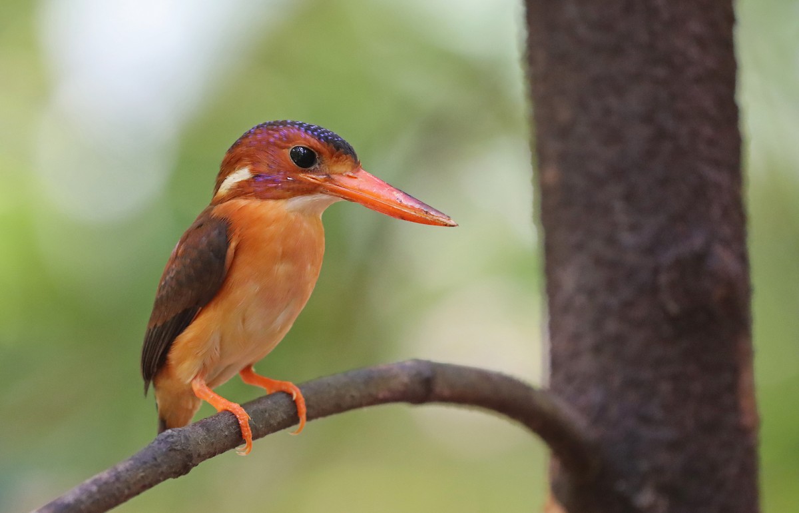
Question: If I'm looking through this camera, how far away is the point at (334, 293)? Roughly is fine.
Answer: Its depth is about 0.40m.

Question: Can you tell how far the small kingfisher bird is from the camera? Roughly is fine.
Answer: Roughly 0.30m.

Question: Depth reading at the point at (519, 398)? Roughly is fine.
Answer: It's 0.32m away.

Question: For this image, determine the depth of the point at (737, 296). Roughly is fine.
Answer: Around 0.37m.

